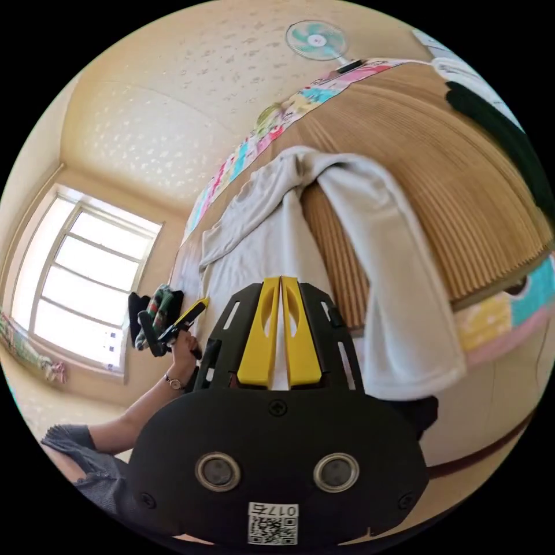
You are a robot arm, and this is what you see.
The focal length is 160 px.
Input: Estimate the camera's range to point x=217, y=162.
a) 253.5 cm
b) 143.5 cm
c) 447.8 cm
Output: b
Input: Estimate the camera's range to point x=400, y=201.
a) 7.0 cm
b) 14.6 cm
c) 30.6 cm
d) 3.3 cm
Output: b
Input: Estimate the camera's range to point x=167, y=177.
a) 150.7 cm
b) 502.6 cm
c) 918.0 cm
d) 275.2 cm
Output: a
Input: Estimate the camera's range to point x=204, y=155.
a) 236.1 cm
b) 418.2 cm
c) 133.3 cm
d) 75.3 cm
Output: c
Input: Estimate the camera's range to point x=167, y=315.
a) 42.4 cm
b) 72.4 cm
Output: b
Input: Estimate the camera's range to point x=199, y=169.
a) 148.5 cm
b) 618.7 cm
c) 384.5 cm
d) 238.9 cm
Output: a
